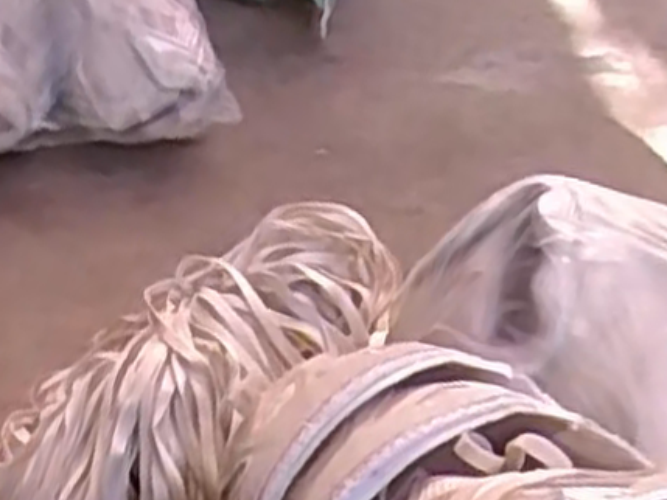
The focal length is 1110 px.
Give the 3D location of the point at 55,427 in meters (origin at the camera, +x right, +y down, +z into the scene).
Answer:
(-0.170, 0.109, 0.666)

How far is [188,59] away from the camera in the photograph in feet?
3.870

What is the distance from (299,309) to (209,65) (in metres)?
0.592

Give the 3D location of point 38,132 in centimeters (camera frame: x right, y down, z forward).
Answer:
(-29.9, -11.9, 109.9)

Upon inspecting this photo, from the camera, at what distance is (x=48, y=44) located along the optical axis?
116.3cm

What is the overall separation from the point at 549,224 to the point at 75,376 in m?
0.423

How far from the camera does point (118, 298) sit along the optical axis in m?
0.993

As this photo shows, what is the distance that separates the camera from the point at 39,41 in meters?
1.150

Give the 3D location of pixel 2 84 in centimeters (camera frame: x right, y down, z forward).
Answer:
(-34.1, -17.1, 111.3)

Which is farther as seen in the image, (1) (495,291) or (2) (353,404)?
(1) (495,291)

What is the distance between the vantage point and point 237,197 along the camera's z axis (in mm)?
1156

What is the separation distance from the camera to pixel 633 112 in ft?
4.176

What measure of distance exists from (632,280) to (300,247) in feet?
0.665

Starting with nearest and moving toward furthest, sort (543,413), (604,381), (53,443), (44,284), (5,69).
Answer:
(543,413) → (604,381) → (53,443) → (44,284) → (5,69)

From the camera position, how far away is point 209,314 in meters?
0.667

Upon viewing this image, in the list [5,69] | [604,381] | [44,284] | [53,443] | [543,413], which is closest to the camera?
[543,413]

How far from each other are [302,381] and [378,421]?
5.8cm

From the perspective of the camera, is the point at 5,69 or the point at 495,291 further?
the point at 5,69

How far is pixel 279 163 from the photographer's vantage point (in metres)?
1.147

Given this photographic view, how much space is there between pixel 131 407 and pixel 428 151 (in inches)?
24.59

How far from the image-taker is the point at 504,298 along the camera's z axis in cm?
59.8

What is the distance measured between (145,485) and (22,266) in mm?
472

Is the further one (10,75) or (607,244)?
(10,75)
